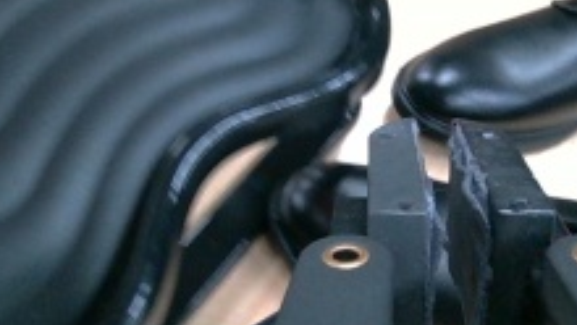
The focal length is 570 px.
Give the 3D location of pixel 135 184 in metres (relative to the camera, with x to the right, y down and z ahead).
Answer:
(-0.057, 0.009, 0.230)

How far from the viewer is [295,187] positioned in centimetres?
31.5

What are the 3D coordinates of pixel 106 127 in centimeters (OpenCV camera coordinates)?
(-7.0, -1.4, 23.7)

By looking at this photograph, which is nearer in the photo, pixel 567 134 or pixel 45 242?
pixel 45 242

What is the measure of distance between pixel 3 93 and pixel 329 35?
0.139m

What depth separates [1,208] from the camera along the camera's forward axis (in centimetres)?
21.5

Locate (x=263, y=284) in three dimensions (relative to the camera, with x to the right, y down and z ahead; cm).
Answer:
(-1.2, 6.8, 32.3)

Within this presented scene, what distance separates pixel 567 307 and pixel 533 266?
1.4 centimetres

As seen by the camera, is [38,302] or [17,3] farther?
[17,3]

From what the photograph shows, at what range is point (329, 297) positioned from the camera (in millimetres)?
65

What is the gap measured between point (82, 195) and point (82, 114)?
3.5 cm

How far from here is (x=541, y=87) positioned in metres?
0.339

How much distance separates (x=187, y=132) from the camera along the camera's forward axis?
241 mm

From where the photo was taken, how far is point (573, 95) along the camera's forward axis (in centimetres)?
34.2

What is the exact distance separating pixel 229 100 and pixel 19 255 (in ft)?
0.320

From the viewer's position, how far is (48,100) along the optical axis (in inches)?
9.31

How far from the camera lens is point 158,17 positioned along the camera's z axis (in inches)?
10.35

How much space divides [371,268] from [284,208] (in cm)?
24.6

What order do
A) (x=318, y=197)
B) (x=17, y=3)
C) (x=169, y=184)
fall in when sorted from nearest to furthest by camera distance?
(x=169, y=184) < (x=17, y=3) < (x=318, y=197)

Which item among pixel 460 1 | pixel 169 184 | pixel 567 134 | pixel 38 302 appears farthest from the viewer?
pixel 460 1

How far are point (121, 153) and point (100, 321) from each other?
0.064 m

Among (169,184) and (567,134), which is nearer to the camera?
(169,184)

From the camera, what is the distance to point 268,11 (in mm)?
276
